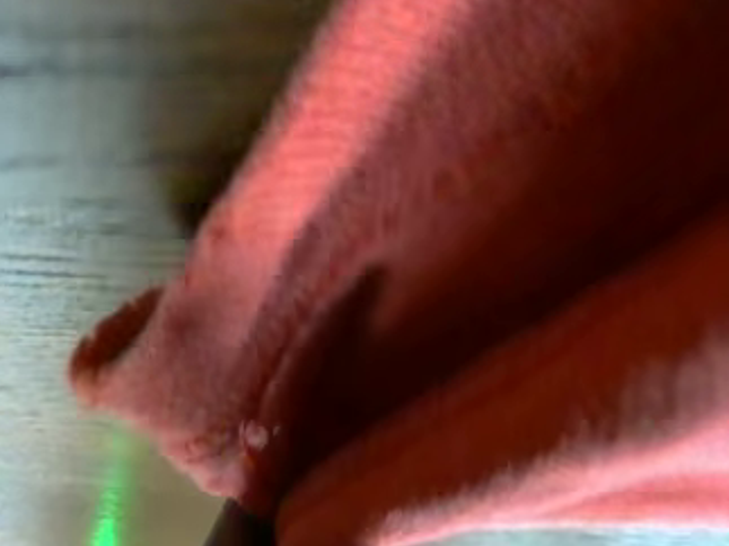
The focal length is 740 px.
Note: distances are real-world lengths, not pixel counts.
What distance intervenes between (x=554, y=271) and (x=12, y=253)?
0.052m

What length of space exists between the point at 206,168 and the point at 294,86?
0.038 ft

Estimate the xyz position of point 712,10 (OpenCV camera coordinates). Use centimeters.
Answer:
(2.1, -1.6, 4.7)

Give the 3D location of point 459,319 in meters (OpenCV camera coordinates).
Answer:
(0.009, 0.005, 0.076)

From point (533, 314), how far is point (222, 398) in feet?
0.121

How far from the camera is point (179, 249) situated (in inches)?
2.67

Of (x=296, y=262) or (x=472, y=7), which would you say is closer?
(x=472, y=7)

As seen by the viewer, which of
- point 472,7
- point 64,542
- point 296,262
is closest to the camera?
point 472,7

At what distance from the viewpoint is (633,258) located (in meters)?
0.069

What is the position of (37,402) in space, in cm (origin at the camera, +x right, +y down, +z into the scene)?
(-4.8, 1.9, 10.3)

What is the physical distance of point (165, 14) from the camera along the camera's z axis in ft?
0.145

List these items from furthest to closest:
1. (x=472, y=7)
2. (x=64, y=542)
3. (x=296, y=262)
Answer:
(x=64, y=542) → (x=296, y=262) → (x=472, y=7)

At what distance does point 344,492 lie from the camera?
0.091 m

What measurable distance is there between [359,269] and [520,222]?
15 millimetres

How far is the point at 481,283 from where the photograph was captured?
71 mm

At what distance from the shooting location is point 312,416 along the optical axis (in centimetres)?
8.9

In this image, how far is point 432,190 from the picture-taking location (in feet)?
0.199

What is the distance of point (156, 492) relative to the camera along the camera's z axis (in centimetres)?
14.8

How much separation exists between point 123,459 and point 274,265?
76mm

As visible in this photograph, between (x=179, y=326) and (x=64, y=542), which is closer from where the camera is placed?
(x=179, y=326)

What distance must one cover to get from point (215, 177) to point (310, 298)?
0.061 feet

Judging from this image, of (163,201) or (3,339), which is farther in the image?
(3,339)

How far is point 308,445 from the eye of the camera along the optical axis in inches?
3.66
